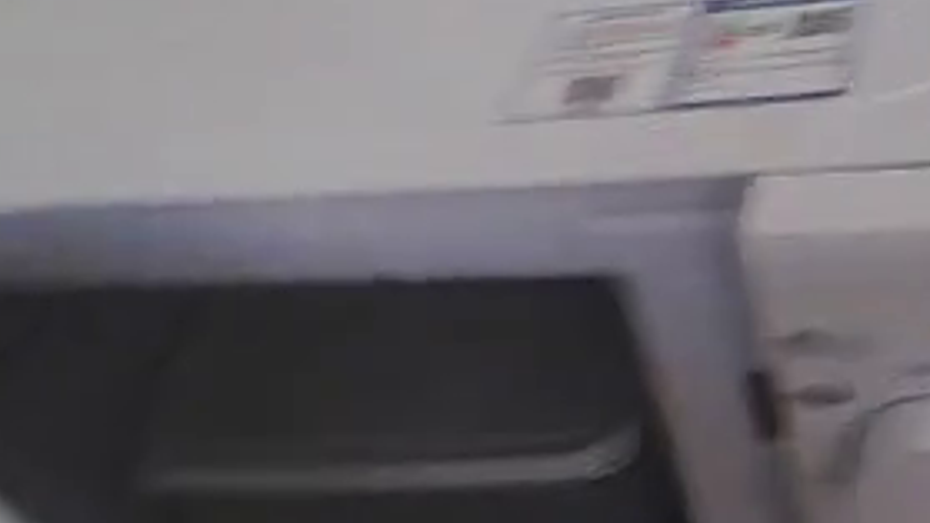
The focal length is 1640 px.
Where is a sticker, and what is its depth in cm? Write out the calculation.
Position in the image: (738, 48)
Edge pixels: (530, 68), (856, 38)
Size in the image = sqrt((856 - 530)**2 + (68 - 38)**2) = 327 px
True size ~ 8.9 cm
Depth = focal length * true size / size in the image = 1640 * 8.9 / 327 = 44.6 cm
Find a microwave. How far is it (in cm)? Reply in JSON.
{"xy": [368, 274], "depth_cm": 44.3}
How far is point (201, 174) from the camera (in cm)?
44.5
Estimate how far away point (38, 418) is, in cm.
65.8
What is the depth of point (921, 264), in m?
0.356
